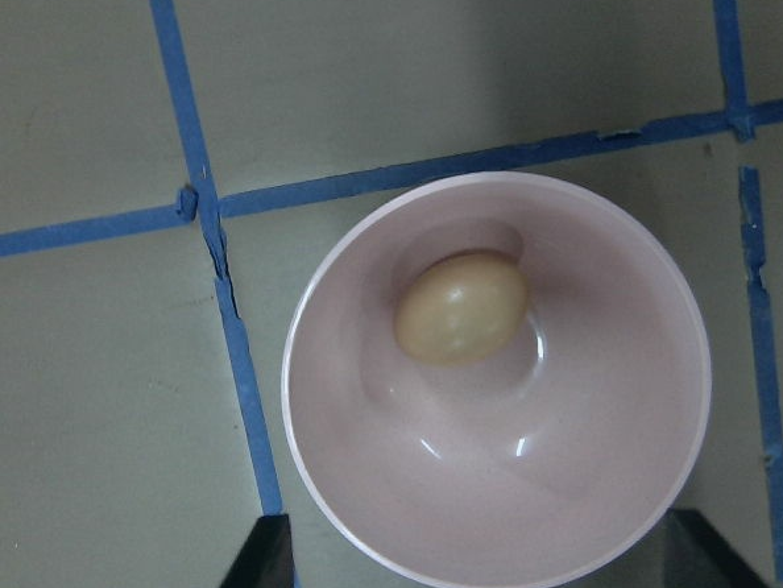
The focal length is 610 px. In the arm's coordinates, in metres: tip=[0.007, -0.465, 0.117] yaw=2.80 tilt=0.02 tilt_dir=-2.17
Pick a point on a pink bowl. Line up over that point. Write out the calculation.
Pink bowl: pixel (508, 472)
Going straight down, the gripper lands at: (453, 414)
Error right in the image ≈ 0.022 m
Error up in the image ≈ -0.024 m
Image right, in the arm's axes = (cos(yaw), sin(yaw)) = (cos(2.80), sin(2.80)) = (-0.942, 0.335)
Image up, in the arm's axes = (-sin(yaw), cos(yaw)) = (-0.335, -0.942)
Move = error right × image right + error up × image up = 0.022 × (-0.942, 0.335) + (-0.024) × (-0.335, -0.942) = (-0.013, 0.030) m
Target = tip + move = (0.007, -0.465) + (-0.013, 0.030) = (-0.006, -0.435) m
Length of the move = √((-0.013)² + 0.030²) = 0.033 m
Lined up before the move (within 0.02 m)? 0.033 ≥ 0.02, so no
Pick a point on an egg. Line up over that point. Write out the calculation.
Egg: pixel (464, 307)
Going straight down, the gripper lands at: (453, 414)
Error right in the image ≈ 0.003 m
Error up in the image ≈ 0.050 m
Image right, in the arm's axes = (cos(yaw), sin(yaw)) = (cos(2.80), sin(2.80)) = (-0.942, 0.335)
Image up, in the arm's axes = (-sin(yaw), cos(yaw)) = (-0.335, -0.942)
Move = error right × image right + error up × image up = 0.003 × (-0.942, 0.335) + 0.050 × (-0.335, -0.942) = (-0.020, -0.046) m
Target = tip + move = (0.007, -0.465) + (-0.020, -0.046) = (-0.013, -0.511) m
Length of the move = √((-0.020)² + (-0.046)²) = 0.050 m
Lined up before the move (within 0.02 m)? 0.050 ≥ 0.02, so no
